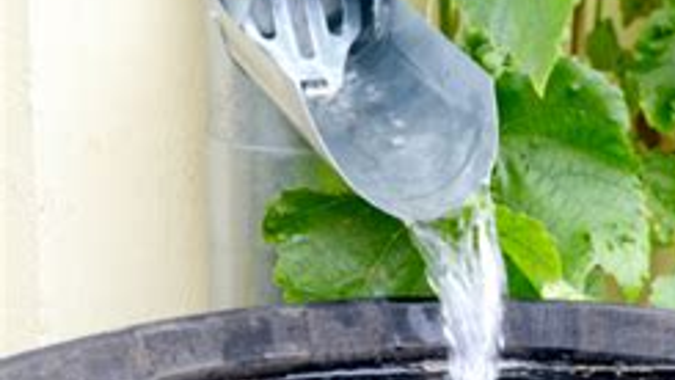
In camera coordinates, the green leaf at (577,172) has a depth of 1.5 m.
